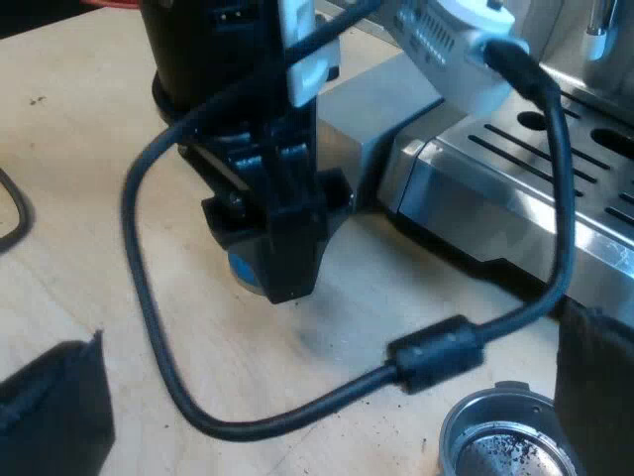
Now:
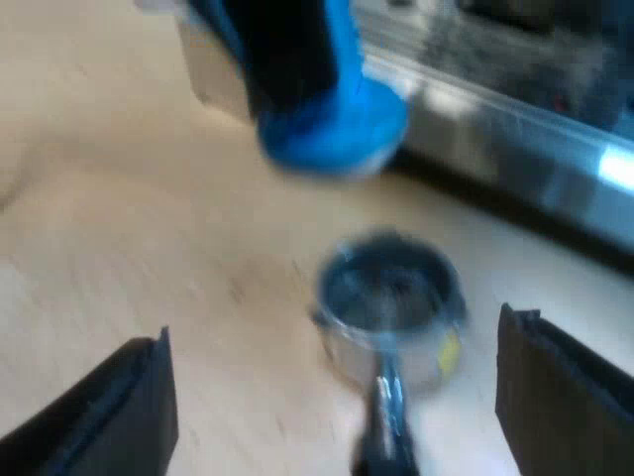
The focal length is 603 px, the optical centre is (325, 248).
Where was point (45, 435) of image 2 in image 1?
on the gripper
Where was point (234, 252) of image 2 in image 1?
[333, 358]
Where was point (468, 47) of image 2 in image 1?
[606, 168]
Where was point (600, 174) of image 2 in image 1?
out of view
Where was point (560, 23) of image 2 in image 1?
out of view
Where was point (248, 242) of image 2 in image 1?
[348, 348]
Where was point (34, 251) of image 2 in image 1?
[123, 329]
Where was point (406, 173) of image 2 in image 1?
[518, 288]
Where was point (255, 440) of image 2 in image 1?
out of view
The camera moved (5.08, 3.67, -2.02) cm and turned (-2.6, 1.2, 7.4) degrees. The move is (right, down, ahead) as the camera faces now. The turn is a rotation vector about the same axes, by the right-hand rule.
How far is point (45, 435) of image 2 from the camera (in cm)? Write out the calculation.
Same point in image 1: it moves with the camera, so can't triangulate
Estimated depth ≈ 7.2 cm
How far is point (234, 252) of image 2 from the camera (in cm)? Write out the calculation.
Same point in image 1: (333, 358)
Lens distortion: small
With the camera's turn undone = (333, 358) rotated by (2.6, -1.2, -7.4) degrees = (333, 329)
Disparity in x = 333 - 234 = 99 px
Pixels from centre = 333 - 325 = 8 px
Depth = (focal length · move right - pixels from centre · move ahead) / disparity = (603 · 5.08 - 8 · (-2.02)) / 99 = (3063.24 - (-16.16)) / 99 = 3079.4 / 99 = 31.1 cm
